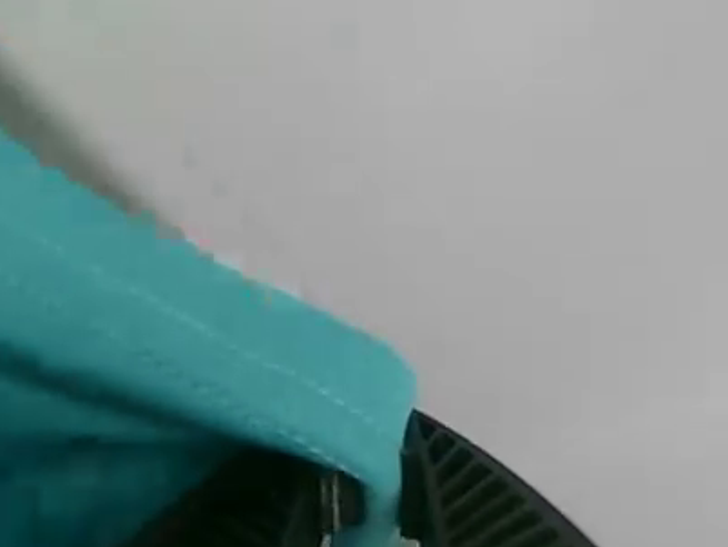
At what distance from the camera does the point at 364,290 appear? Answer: 61.5 centimetres.
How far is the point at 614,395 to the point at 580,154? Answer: 22.7 centimetres or so.
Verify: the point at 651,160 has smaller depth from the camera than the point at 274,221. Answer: yes
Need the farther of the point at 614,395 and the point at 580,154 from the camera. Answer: I think the point at 614,395.
